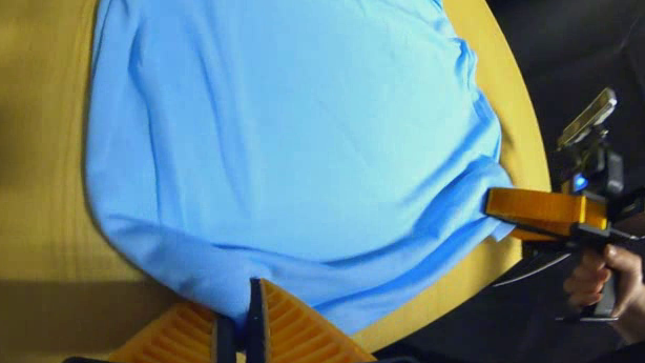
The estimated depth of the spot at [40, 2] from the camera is 97 mm.
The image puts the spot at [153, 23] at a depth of 131 mm.
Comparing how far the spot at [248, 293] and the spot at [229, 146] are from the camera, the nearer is the spot at [248, 293].
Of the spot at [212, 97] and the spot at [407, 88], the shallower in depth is the spot at [212, 97].
